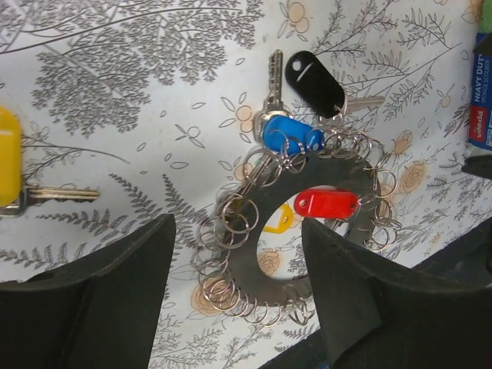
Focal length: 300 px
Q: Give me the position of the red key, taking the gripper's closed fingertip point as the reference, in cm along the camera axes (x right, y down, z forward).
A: 6.6, -0.6, 7.1
